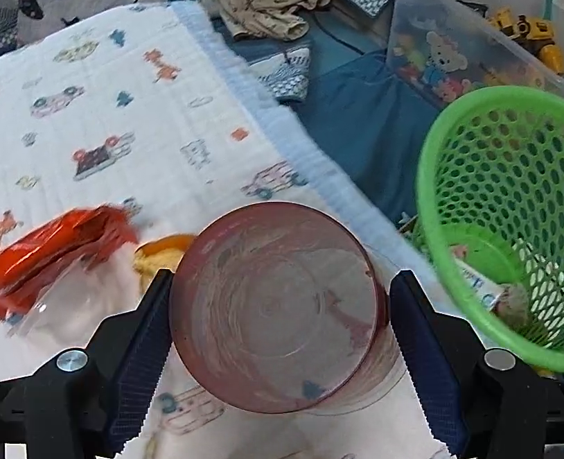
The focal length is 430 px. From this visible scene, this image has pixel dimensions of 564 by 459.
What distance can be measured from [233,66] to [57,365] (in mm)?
362

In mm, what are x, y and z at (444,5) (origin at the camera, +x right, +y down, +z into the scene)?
(301, -398, 660)

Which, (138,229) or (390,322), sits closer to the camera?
(390,322)

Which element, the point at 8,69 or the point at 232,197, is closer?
the point at 232,197

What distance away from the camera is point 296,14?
954mm

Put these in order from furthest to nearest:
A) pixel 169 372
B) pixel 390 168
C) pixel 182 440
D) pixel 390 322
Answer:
pixel 390 168 → pixel 169 372 → pixel 182 440 → pixel 390 322

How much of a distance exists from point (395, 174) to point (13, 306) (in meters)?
0.640

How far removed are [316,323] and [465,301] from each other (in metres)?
0.195

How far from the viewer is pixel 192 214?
30.1 centimetres

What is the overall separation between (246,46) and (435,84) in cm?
41.4

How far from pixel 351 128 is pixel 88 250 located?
62.6 centimetres

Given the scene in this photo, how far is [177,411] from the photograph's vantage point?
231 millimetres

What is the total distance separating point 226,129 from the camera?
0.344 m

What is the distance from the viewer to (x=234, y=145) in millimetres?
336

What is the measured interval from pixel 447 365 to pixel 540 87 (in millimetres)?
696

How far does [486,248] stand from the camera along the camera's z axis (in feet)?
1.765

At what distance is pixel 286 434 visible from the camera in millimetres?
232

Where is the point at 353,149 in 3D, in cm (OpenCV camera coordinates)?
(12.6, -14.0, 73.9)

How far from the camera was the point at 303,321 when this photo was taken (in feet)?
0.362

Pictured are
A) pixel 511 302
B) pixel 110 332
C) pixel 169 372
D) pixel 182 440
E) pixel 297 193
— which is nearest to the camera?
pixel 110 332

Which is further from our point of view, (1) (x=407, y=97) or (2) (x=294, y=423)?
(1) (x=407, y=97)

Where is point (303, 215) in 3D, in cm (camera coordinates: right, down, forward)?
(0.6, -0.4, 11.7)

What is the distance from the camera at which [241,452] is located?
0.223m
